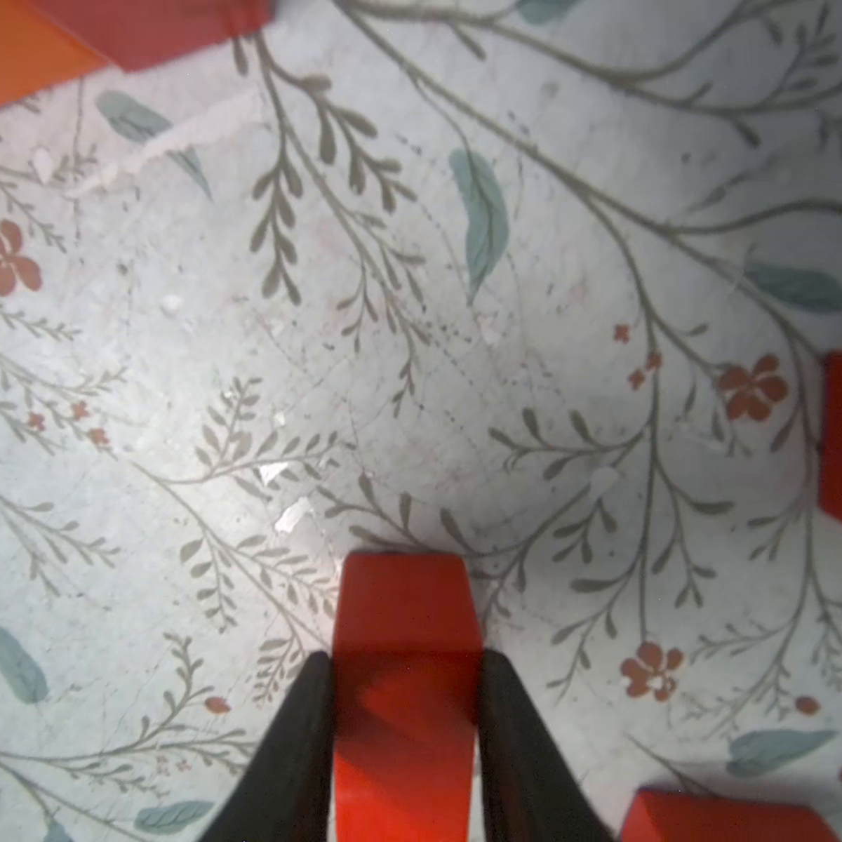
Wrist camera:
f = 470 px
Quick sanity check: is the small red block @ 405,619 closer than 32 mm to the end effector tips? Yes or no? Answer: Yes.
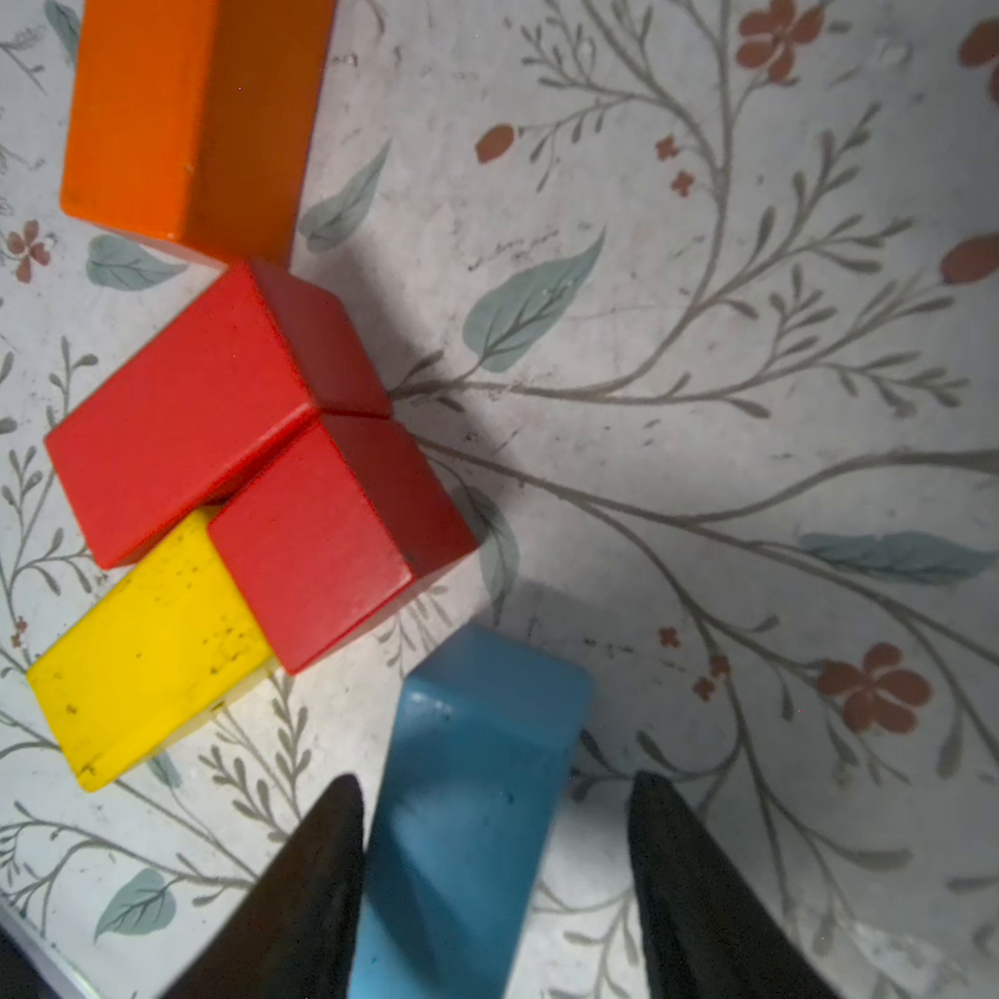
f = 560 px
Quick sanity check: is the orange block @ 187,113 closer than 60 mm to the end effector tips? Yes or no? Answer: No.
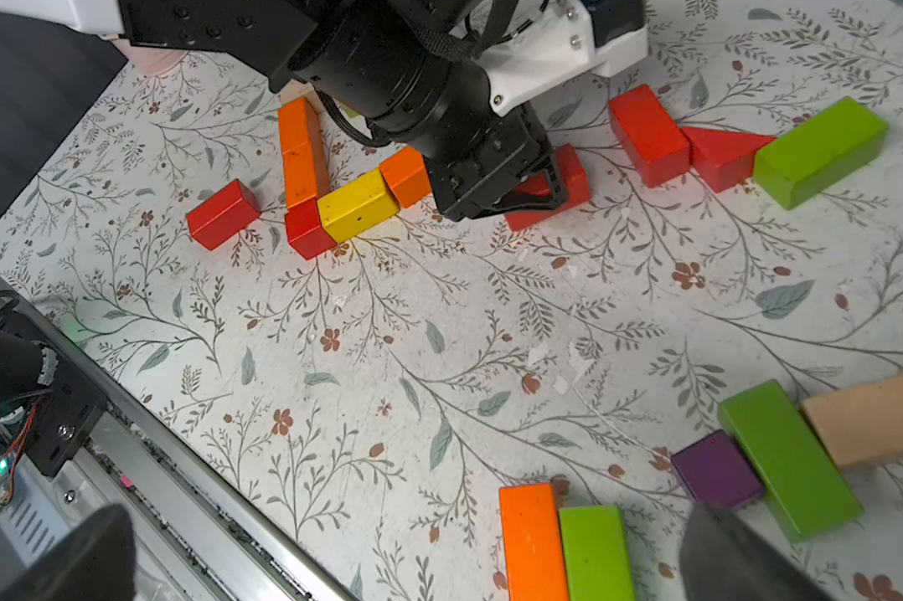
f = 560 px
Quick sanity check: is the orange flat wooden brick @ 534,553 closer than 480 mm to the end effector tips? Yes or no? Answer: Yes.
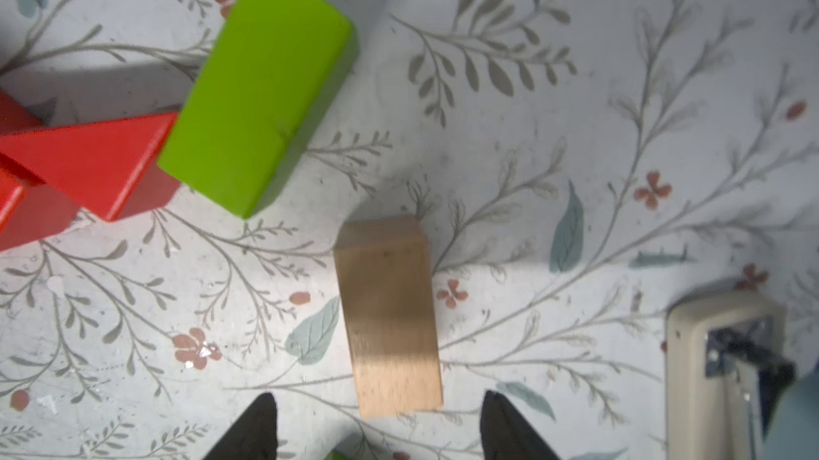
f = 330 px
Quick sanity check: is the red wedge @ 90,160 closer than 50 mm to the end effector tips? Yes or no? Answer: No.
